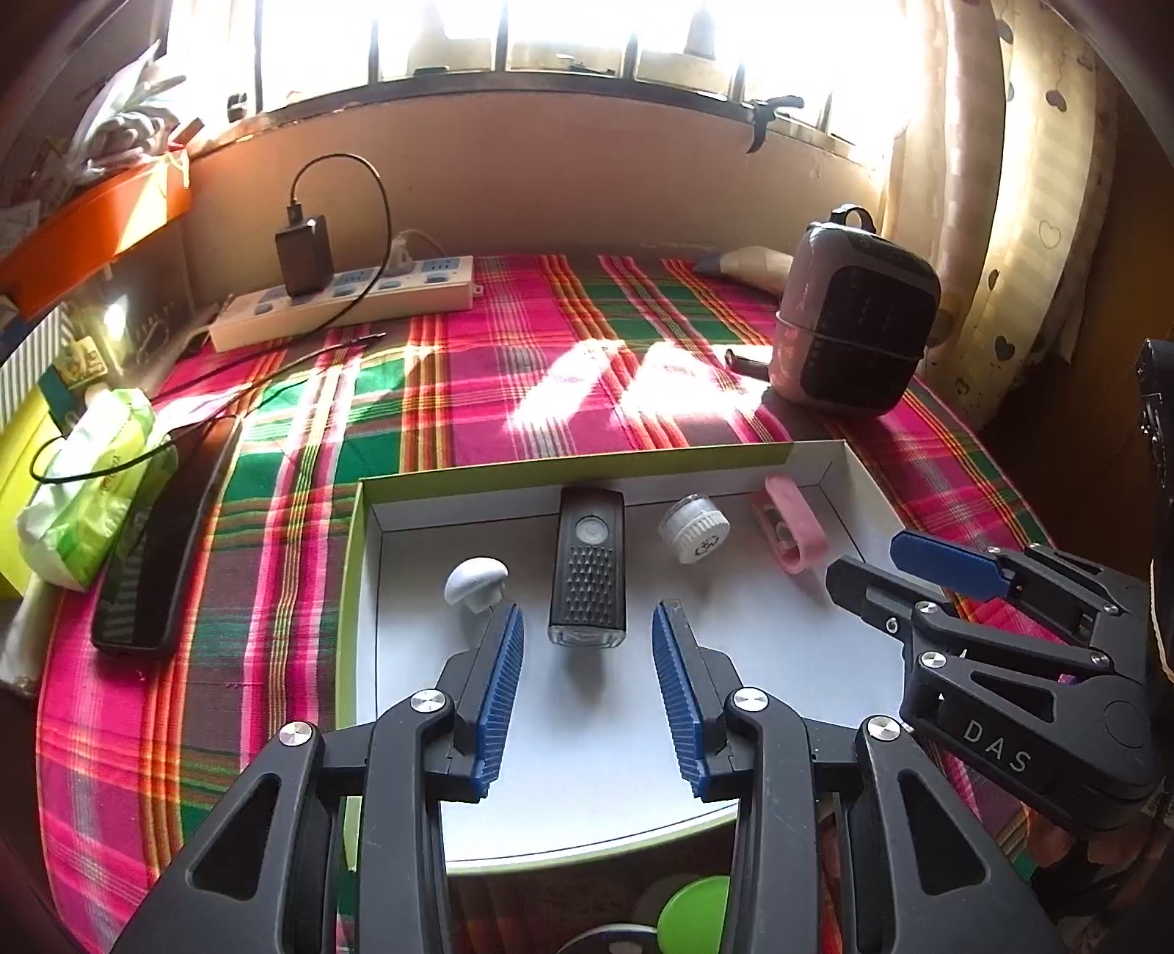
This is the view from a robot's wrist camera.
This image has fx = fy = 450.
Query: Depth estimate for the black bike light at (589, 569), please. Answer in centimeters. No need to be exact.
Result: Approx. 17 cm.
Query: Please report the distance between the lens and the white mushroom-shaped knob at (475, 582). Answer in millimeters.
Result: Approx. 157 mm.
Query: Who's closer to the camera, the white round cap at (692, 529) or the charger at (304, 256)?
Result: The white round cap.
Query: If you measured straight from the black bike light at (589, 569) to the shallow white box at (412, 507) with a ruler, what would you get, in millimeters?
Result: Approx. 82 mm.
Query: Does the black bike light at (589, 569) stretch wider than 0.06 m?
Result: No.
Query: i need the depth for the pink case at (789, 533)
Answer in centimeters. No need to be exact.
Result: Approx. 20 cm.
